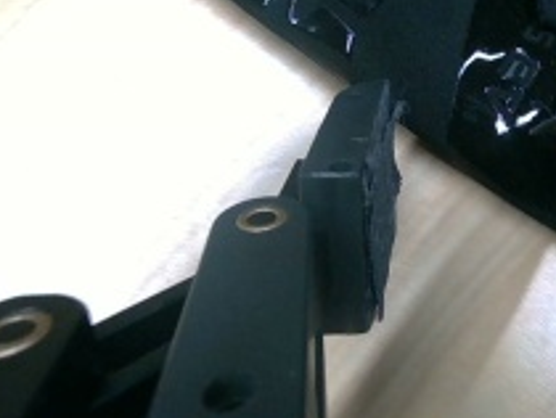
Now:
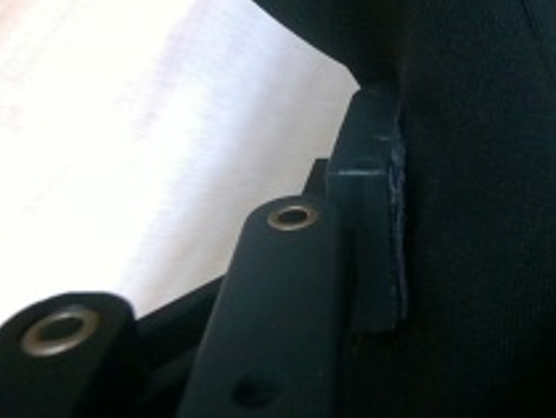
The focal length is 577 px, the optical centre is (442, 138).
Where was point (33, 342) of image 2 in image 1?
on the gripper
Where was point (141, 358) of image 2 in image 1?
on the gripper
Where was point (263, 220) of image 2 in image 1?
on the gripper
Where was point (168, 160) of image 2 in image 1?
out of view
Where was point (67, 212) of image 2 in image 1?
out of view
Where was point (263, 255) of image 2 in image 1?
on the gripper
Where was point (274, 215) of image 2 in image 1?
on the gripper
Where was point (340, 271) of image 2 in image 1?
on the gripper
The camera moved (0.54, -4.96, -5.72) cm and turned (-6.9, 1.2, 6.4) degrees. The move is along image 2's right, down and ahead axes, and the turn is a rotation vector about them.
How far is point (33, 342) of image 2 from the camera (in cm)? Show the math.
Match in image 1: it moves with the camera, so can't triangulate
Depth by eye ≈ 5.8 cm
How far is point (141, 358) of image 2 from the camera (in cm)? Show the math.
Match in image 1: it moves with the camera, so can't triangulate
Depth by eye ≈ 6.5 cm
